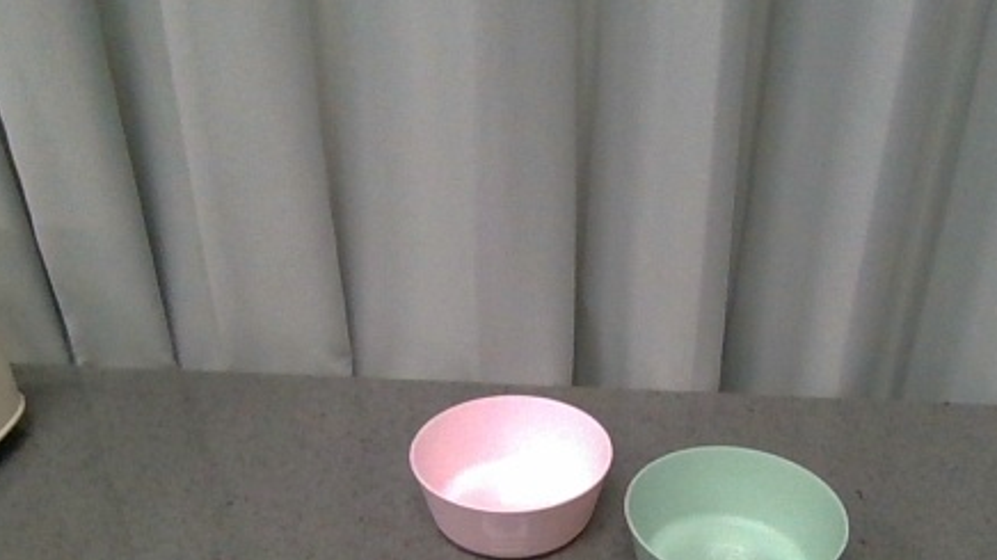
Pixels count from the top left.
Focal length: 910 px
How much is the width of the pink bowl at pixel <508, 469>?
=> 113 mm
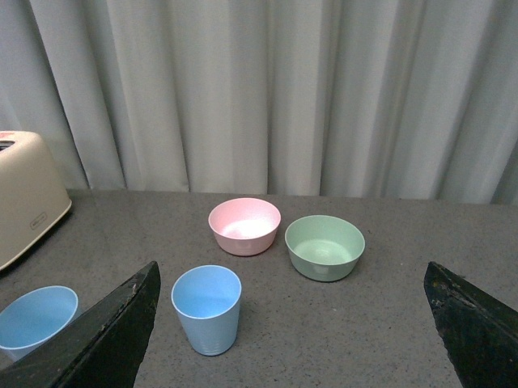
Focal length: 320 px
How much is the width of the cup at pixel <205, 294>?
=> 70 mm
